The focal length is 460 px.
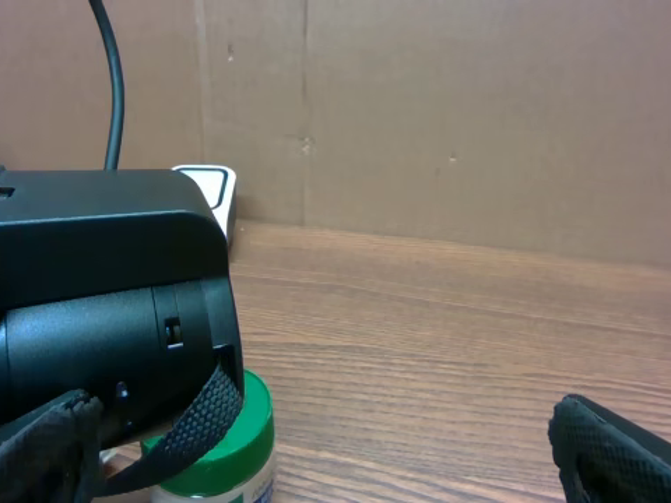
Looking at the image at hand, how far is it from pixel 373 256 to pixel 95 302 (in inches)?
19.03

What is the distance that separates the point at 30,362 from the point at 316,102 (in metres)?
0.535

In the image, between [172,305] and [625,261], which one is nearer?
[172,305]

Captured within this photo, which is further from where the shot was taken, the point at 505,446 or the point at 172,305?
the point at 505,446

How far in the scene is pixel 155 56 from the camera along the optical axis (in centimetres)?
59.9

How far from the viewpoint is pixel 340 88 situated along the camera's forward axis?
0.569 metres

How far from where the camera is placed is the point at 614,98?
51.4 cm

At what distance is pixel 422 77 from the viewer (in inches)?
21.47

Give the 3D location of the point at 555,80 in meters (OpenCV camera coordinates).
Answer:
(0.254, -0.198, 0.519)

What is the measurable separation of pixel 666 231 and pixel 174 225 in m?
0.647

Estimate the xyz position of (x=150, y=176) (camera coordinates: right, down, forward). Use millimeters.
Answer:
(-51, -21, 124)

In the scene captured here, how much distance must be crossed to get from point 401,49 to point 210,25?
0.243m

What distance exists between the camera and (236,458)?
20.1 centimetres

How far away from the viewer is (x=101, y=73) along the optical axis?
62.7 cm

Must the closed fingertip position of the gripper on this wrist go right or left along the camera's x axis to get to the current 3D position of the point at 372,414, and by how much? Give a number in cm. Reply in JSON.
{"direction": "right", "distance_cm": 2.8}

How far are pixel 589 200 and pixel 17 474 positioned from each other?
2.055 ft

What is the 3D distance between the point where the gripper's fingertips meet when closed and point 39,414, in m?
0.055

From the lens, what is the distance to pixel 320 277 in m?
0.521

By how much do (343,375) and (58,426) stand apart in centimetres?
30.7

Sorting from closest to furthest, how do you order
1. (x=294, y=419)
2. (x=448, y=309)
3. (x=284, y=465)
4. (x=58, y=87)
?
1. (x=284, y=465)
2. (x=294, y=419)
3. (x=448, y=309)
4. (x=58, y=87)

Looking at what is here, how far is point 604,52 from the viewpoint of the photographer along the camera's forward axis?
0.498 meters

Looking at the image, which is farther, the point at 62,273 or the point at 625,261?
the point at 625,261

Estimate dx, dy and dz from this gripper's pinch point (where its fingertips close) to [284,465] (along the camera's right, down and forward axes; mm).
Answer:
(-33, 106, 201)

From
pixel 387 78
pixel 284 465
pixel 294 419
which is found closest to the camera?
pixel 284 465

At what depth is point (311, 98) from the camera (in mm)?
581

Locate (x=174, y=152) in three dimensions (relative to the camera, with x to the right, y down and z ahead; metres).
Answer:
(-0.233, -0.142, 0.653)

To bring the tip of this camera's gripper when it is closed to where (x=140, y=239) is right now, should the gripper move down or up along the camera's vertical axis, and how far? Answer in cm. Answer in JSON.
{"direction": "up", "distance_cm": 3.7}
